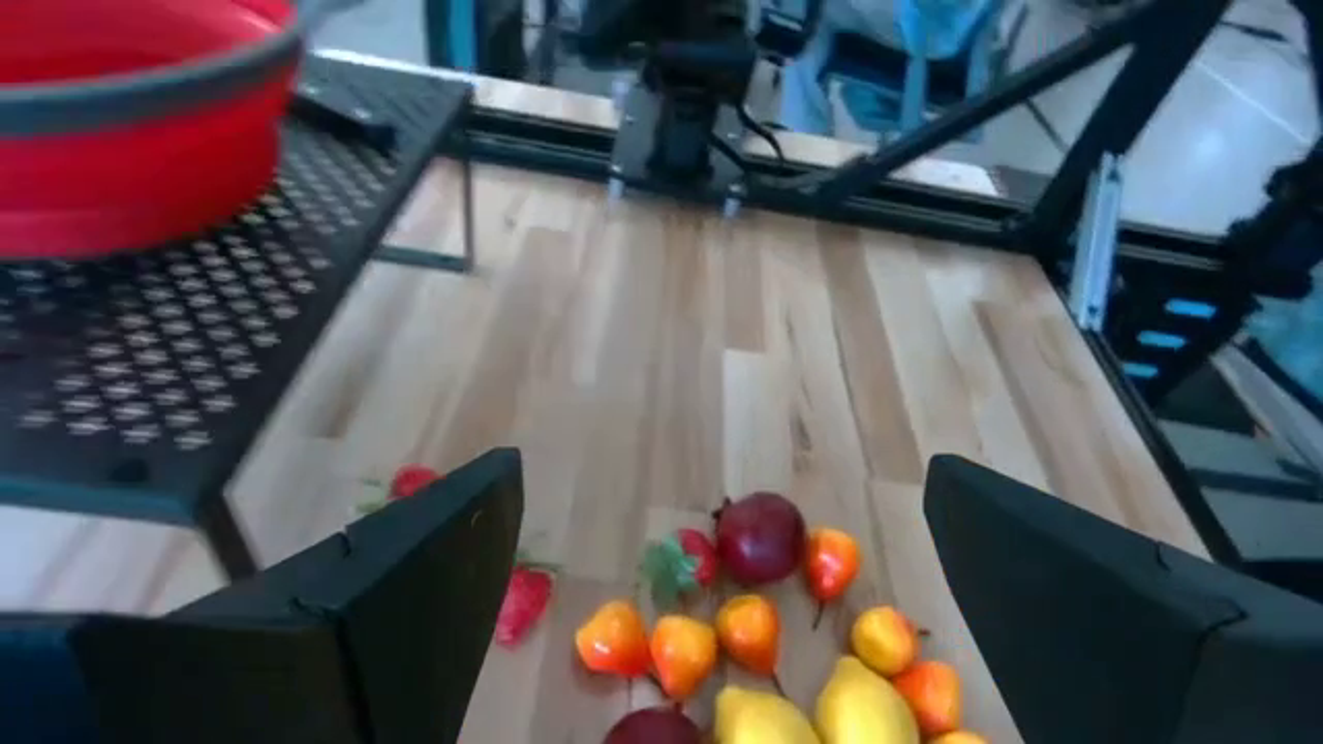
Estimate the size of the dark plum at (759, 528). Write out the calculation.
Real size ≈ 4.8 cm
Edges: (759, 492), (759, 585)
Apparent size = 585 - 492 = 93 px
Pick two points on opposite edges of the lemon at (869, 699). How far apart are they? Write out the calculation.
Real size ≈ 3.8 cm
Edges: (817, 699), (904, 699)
Apparent size = 904 - 817 = 87 px
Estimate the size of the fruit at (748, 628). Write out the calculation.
Real size ≈ 3.5 cm
Edges: (748, 594), (748, 670)
Apparent size = 670 - 594 = 76 px
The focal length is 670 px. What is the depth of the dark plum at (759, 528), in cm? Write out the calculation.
Depth = focal length × real size / apparent size = 670 × 4.8 / 93 = 34.6 cm
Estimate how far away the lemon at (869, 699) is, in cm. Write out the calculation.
Depth = focal length × real size / apparent size = 670 × 3.8 / 87 = 29.3 cm
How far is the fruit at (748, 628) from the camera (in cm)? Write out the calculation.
Depth = focal length × real size / apparent size = 670 × 3.5 / 76 = 30.9 cm
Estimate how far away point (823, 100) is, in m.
2.34
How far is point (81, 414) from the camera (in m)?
0.21
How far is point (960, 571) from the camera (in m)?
0.10
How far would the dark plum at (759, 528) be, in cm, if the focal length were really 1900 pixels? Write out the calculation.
Depth = focal length × real size / apparent size = 1900 × 4.8 / 93 = 98.1 cm
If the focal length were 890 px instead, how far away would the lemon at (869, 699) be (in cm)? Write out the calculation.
Depth = focal length × real size / apparent size = 890 × 3.8 / 87 = 38.9 cm
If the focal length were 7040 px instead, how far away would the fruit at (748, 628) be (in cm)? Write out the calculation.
Depth = focal length × real size / apparent size = 7040 × 3.5 / 76 = 324.2 cm
